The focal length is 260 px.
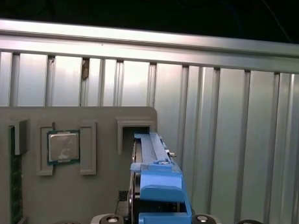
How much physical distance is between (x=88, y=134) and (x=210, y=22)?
1.02 meters

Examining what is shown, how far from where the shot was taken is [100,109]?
292mm

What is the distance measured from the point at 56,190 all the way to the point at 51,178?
0.050ft

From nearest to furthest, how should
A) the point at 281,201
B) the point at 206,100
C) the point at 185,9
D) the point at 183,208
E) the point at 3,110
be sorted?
the point at 183,208 < the point at 3,110 < the point at 206,100 < the point at 281,201 < the point at 185,9

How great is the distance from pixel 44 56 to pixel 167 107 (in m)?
0.16

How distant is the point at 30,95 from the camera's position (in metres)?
0.29

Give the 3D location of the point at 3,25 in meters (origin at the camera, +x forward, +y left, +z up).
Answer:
(0.279, 0.166, 0.098)

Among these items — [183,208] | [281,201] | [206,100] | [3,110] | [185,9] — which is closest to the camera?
[183,208]

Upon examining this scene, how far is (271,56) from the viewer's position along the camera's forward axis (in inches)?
12.70

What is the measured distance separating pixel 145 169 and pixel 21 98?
0.22 m

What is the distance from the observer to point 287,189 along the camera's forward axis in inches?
13.32

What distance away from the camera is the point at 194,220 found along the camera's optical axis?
11.3cm

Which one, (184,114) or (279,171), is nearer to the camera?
(184,114)

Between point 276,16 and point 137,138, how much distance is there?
1226 millimetres

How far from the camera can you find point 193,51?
0.31m

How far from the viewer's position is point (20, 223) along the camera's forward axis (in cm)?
27.6

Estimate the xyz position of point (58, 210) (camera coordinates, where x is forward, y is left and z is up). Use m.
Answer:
(0.293, 0.105, -0.113)

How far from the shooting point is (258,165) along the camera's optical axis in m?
0.33

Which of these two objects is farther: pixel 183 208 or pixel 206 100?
pixel 206 100

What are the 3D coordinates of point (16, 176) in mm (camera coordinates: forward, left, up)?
(274, 144, -70)

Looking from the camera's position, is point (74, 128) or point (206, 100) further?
point (206, 100)

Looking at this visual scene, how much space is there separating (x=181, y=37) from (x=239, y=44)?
0.239ft

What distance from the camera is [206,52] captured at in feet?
1.03
